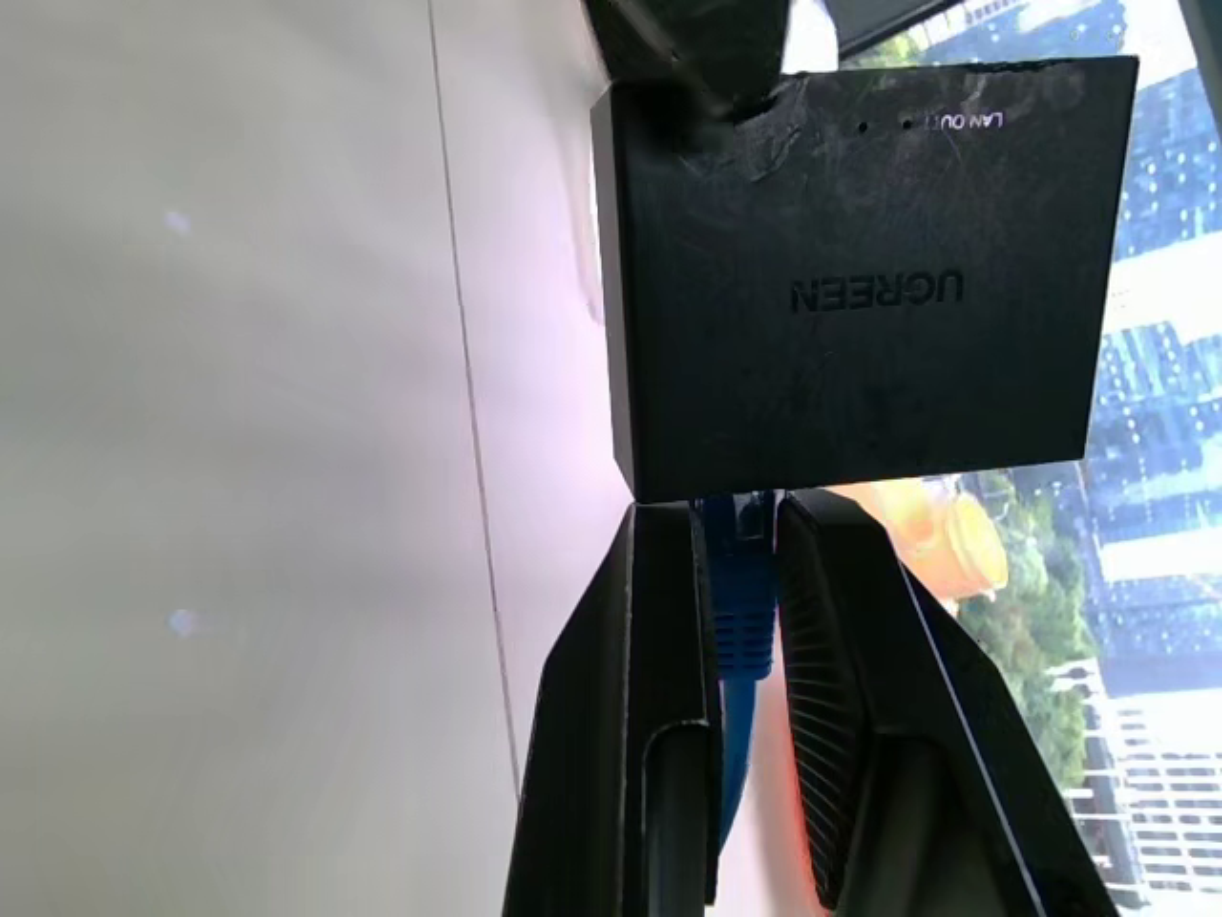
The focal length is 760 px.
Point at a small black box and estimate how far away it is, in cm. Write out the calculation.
Position in the image: (854, 276)
Opposite edges: (607, 295), (1108, 266)
Apparent size = sqrt((1108 - 607)^2 + (295 - 266)^2) = 502 px
Physical size: about 5.6 cm
Depth = focal length * physical size / apparent size = 760 * 5.6 / 502 = 8.5 cm
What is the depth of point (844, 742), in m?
0.07
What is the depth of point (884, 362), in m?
0.08
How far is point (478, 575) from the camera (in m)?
0.24
